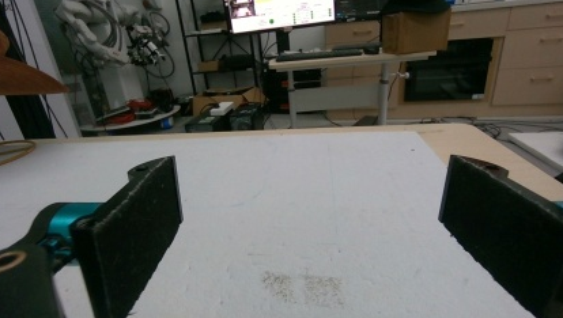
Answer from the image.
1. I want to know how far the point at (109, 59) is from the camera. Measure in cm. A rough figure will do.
Roughly 255 cm.
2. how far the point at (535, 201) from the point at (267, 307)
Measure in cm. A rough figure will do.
About 15 cm, straight-line.
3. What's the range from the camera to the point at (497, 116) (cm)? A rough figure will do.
That's 245 cm.
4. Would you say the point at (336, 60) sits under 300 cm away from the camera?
Yes
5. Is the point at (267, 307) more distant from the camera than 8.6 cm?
Yes
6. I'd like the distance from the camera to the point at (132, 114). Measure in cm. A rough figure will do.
That's 279 cm.
